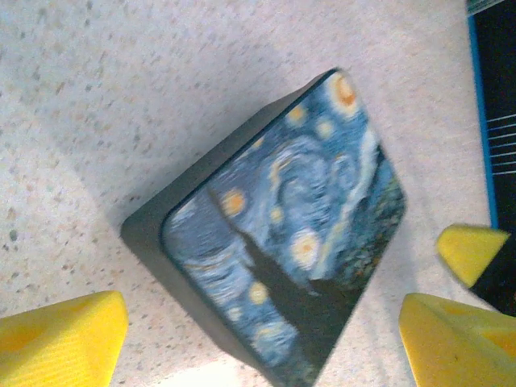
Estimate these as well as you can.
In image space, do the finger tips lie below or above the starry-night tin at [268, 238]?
below

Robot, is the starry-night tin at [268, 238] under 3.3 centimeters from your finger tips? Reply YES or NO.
NO

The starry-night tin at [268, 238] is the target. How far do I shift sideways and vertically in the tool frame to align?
right 0.3 centimeters, down 2.2 centimeters

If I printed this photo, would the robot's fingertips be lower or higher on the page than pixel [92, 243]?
lower

